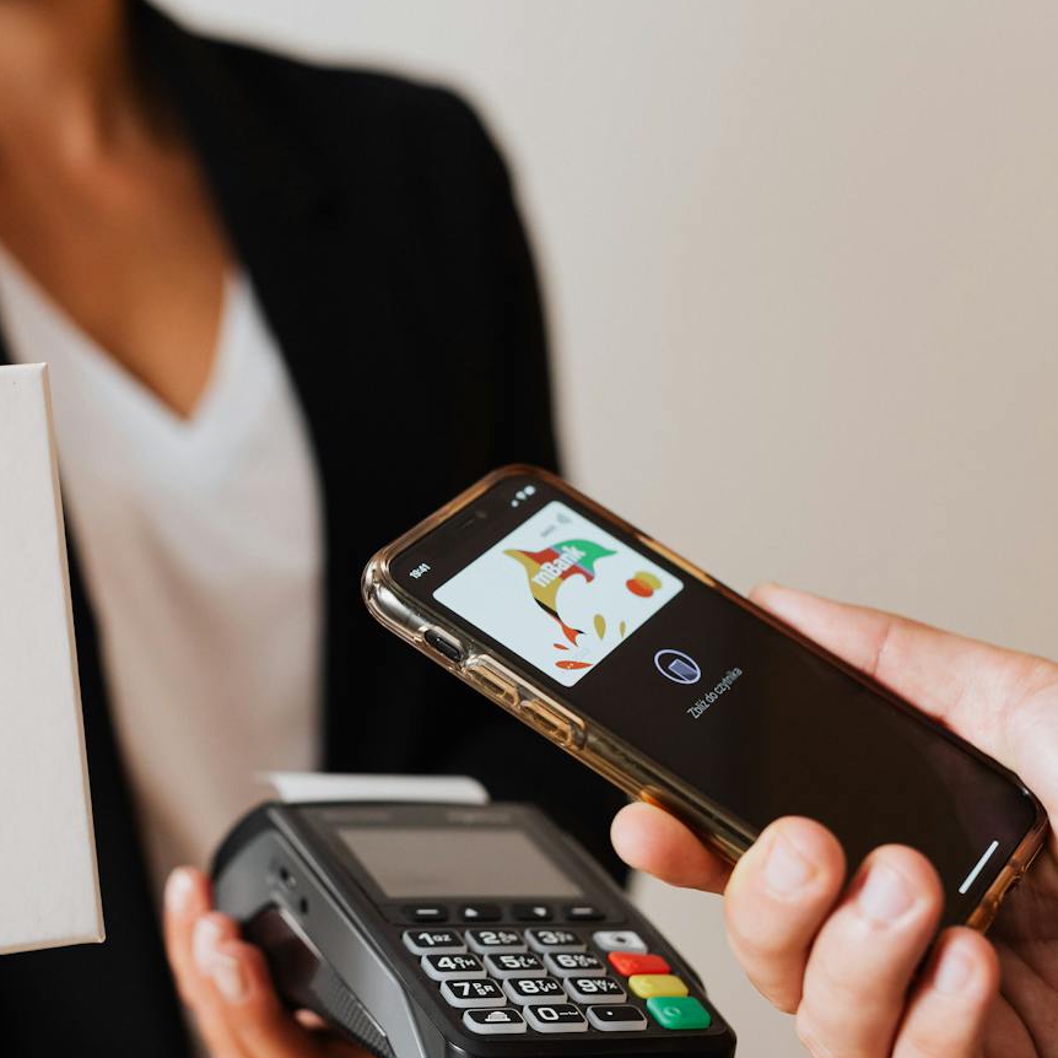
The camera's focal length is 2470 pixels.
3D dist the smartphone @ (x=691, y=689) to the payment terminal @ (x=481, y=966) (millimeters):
75
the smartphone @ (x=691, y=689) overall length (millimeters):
150
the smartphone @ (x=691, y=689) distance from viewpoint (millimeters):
523
